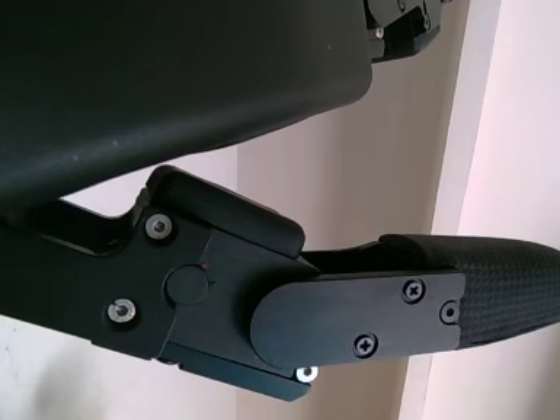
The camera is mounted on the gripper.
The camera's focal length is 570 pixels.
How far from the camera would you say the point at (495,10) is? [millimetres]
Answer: about 231 millimetres
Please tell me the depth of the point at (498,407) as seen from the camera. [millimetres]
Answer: about 323 millimetres
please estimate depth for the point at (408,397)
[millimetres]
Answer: about 302 millimetres
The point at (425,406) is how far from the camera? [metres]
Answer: about 0.324 metres
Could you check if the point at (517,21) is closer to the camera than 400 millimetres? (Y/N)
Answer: Y
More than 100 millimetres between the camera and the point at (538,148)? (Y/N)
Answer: Y
